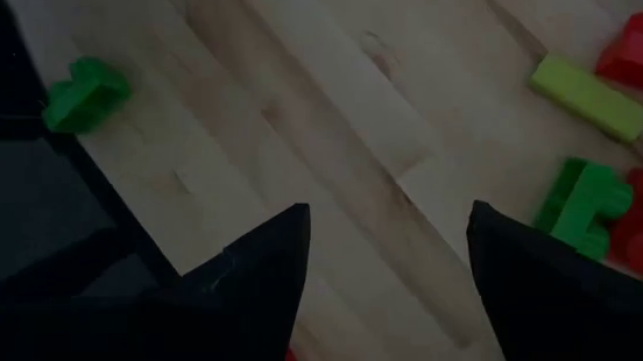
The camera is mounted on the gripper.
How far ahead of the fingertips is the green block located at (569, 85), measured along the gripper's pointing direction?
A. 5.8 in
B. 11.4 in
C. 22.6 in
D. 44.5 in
A.
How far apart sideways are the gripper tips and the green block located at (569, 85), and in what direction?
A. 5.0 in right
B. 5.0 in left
A.
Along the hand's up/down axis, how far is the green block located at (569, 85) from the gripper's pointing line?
0.4 in up.
